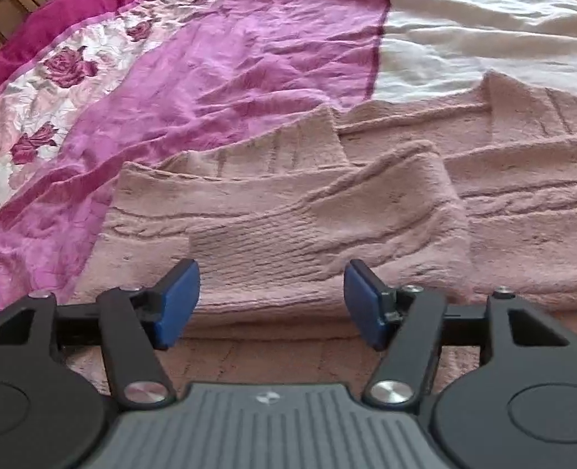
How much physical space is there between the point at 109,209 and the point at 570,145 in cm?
35.4

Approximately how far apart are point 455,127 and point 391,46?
16.5cm

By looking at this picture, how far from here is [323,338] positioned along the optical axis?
206 millimetres

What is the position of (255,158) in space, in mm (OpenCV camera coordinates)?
(-27, -64, 345)

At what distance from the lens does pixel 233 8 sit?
711 millimetres

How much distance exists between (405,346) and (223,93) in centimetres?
43.9

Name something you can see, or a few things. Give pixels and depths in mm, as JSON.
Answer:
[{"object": "magenta floral quilt", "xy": [214, 68], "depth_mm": 504}, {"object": "sweater", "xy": [382, 223], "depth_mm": 229}]

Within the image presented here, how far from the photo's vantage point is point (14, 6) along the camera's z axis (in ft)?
3.010

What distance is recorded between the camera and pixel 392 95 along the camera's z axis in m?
0.356

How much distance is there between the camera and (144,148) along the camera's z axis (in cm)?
39.3

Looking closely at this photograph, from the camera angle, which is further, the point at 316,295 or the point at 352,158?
the point at 352,158

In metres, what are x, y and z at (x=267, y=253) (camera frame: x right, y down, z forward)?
(-0.013, 0.012, 0.249)

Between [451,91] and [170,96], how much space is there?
1.085 ft

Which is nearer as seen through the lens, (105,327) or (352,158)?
(105,327)

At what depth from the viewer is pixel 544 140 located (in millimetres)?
230

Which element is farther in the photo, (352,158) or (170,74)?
(170,74)

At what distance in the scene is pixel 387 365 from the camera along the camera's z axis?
68mm

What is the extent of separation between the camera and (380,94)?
364 mm
